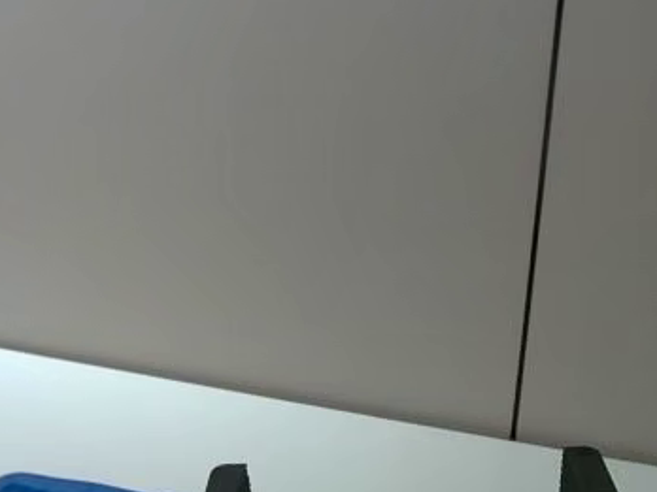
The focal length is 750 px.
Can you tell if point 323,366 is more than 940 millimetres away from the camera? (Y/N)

N.

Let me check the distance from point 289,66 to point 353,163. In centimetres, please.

They're about 8.0 centimetres apart.

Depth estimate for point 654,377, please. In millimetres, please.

508 millimetres.

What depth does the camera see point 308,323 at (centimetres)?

59.1 centimetres from the camera.

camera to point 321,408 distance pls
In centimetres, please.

Approximately 59.1 centimetres.

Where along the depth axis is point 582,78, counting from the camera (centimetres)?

It's about 46.6 centimetres away.

